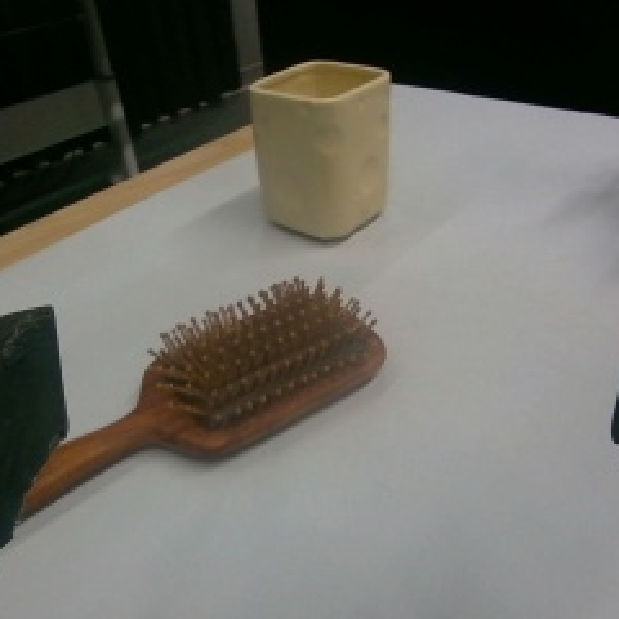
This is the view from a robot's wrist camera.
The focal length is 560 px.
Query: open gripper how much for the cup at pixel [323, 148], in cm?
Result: I'd estimate 9.9 centimeters.
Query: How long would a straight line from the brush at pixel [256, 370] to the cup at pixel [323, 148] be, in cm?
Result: Roughly 17.5 centimeters in a straight line.
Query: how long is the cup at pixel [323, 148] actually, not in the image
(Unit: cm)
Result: About 14.0 centimeters, I think.
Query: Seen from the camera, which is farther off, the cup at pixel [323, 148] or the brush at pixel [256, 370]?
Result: The cup is farther.
